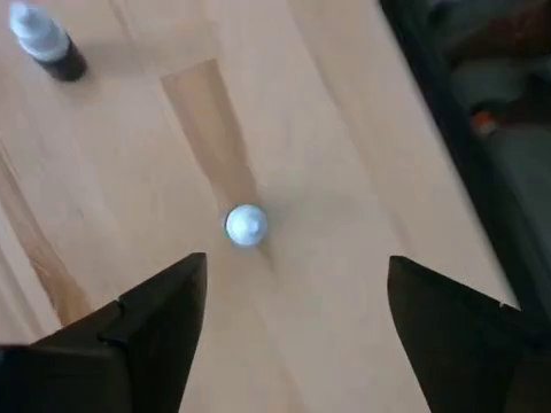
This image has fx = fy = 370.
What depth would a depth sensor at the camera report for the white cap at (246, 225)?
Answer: 158 mm
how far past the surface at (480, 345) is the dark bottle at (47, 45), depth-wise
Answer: 82 mm
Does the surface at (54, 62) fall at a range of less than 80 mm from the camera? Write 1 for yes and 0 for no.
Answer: 0
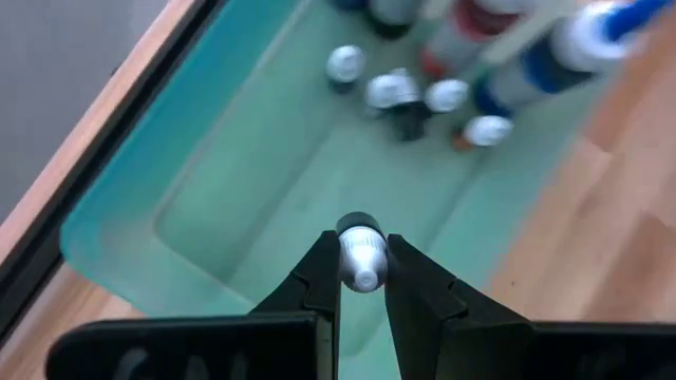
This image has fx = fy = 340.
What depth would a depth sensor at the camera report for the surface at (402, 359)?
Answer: 83 mm
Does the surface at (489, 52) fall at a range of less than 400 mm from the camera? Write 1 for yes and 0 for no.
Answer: 1
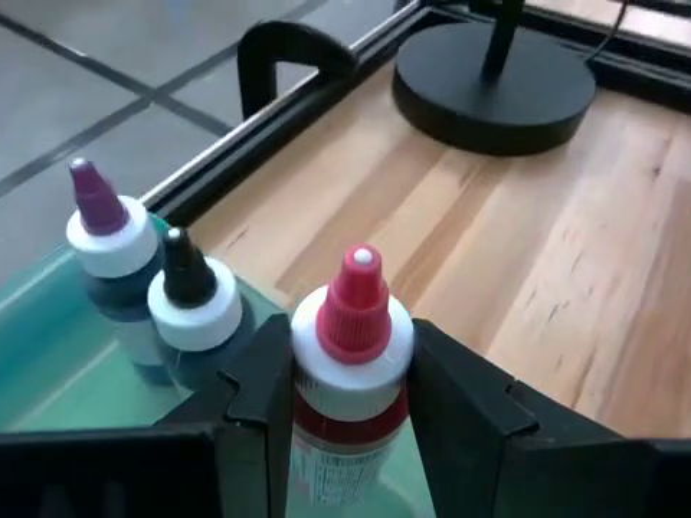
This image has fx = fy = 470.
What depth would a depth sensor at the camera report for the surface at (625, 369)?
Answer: 240 mm
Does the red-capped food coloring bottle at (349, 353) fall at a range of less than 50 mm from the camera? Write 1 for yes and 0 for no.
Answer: 0
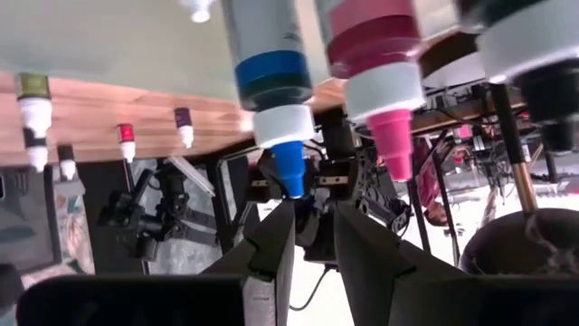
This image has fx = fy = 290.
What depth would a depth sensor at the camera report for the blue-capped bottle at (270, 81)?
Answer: 122 mm
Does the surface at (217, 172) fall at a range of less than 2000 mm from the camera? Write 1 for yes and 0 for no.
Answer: 1
